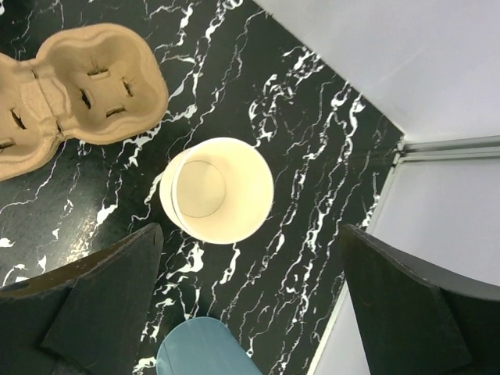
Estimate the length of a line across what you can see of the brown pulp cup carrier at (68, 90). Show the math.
Actual size ≈ 9.6 cm
Endpoints: (50, 36), (86, 141)
Size in pixels = √((86 − 50)² + (141 − 36)²) = 111 px
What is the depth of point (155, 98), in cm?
31.6
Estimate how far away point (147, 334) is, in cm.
38.3
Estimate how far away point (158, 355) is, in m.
0.389
